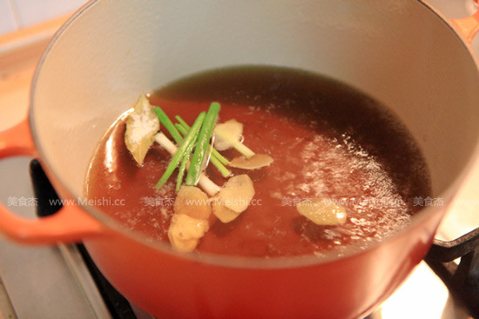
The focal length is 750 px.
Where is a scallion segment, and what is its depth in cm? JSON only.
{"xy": [201, 144], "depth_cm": 45.7}
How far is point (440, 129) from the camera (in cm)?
44.6
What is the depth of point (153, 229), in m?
0.418
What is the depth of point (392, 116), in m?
0.488
